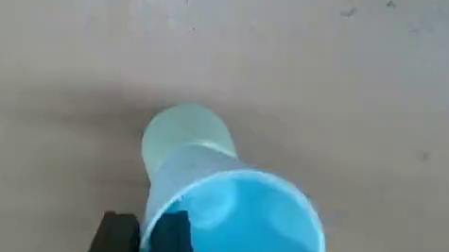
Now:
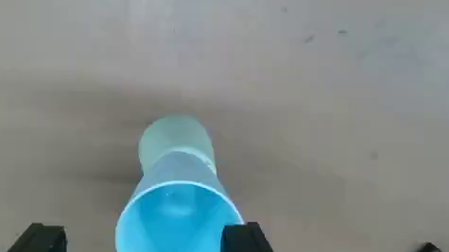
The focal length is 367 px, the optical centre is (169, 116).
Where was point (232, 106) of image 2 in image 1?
[255, 92]
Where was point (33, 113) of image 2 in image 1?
[14, 99]
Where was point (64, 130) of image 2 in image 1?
[52, 120]
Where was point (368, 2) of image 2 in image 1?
out of view
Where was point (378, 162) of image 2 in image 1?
[428, 163]
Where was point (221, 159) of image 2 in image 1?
[241, 156]
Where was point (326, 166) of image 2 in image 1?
[366, 167]
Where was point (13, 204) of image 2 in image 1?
out of view
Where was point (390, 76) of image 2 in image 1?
[447, 59]
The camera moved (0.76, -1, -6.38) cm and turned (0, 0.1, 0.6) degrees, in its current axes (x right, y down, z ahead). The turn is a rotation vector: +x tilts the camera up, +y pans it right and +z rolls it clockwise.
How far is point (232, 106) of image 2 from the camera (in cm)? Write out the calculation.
Match in image 1: (255, 92)
Lens distortion: small
Corrected for the turn = (255, 92) rotated by (0, -0.1, -0.6) degrees = (254, 91)
Parallax in x = 254 - 232 = 22 px
Pixels from centre = 254 - 169 = 85 px
Depth = (focal length * move right - pixels from centre * move ahead) / parallax = (367 * 0.76 - 85 * (-6.38)) / 22 = (278.92 - (-542.3)) / 22 = 821.22 / 22 = 37.3 cm
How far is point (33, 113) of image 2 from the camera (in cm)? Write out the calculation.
Match in image 1: (14, 99)
Lens distortion: small
Corrected for the turn = (14, 99) rotated by (0, -0.1, -0.6) degrees = (13, 101)
Parallax in x = 13 - 33 = -20 px
Pixels from centre = 13 - 169 = -156 px
Depth = (focal length * move right - pixels from centre * move ahead) / parallax = (367 * 0.76 - (-156) * (-6.38)) / (-20) = (278.92 - 995.28) / (-20) = -716.36 / (-20) = 35.8 cm
